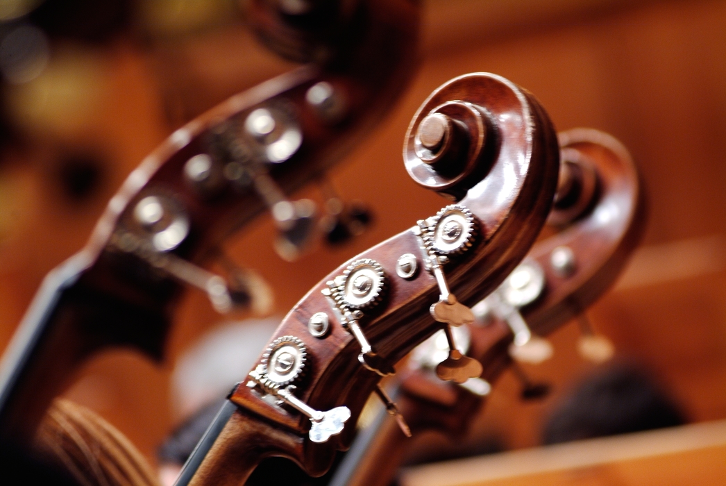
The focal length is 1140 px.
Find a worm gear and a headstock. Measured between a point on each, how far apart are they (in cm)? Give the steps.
Worm gear: pixel (282, 362), depth ≈ 80.8 cm
Headstock: pixel (391, 297), depth ≈ 77.6 cm
Difference across the image ≈ 9.0 cm
Depth difference = 80.8 - 77.6 = 3.2 cm
Straight-line distance = sqrt(difference across the image^2 + depth difference^2) = sqrt(9.0^2 + 3.2^2) = 9.6 cm
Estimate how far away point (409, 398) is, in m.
1.050
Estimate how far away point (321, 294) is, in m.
0.815
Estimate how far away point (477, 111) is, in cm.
75.0
